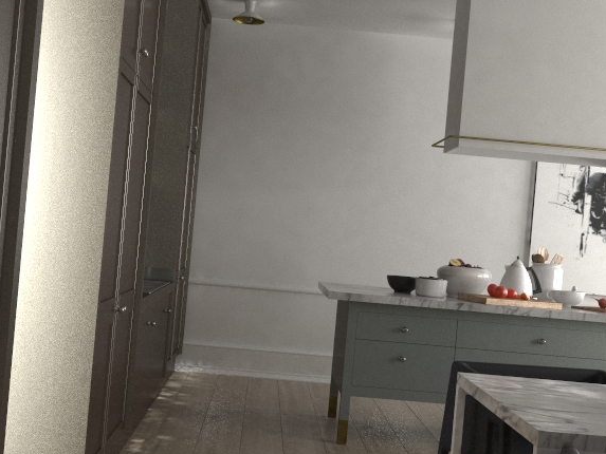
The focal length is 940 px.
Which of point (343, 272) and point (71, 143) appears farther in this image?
point (343, 272)

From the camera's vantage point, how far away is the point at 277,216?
20.6 feet

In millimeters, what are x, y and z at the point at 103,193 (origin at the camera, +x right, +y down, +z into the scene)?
(-604, -101, 2819)

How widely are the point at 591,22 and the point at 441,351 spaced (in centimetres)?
183

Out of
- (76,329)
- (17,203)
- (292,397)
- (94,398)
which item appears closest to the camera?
(17,203)

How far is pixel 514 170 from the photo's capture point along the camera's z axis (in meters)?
6.34

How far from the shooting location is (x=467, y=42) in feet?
15.5

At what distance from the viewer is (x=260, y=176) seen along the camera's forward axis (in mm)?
6278

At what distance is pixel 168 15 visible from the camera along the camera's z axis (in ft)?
17.1

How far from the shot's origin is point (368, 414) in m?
5.26

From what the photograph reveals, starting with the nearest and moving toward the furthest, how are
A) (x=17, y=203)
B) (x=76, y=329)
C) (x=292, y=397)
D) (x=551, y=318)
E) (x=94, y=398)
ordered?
(x=17, y=203) < (x=76, y=329) < (x=94, y=398) < (x=551, y=318) < (x=292, y=397)

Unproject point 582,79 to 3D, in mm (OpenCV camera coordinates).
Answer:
(1404, -743, 4758)

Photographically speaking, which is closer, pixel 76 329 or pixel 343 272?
pixel 76 329

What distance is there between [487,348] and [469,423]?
1.50 m

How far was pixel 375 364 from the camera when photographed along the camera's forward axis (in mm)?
4431

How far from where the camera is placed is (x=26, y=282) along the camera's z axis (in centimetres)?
281

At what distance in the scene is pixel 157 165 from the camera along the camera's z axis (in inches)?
205

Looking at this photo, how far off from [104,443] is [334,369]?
1819mm

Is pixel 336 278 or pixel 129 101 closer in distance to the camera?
pixel 129 101

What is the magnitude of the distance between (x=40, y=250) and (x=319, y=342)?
366 centimetres

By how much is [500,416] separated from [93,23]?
1635 millimetres

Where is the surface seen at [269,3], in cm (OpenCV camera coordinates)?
(-21, -138, 576)

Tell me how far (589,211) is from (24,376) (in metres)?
4.50
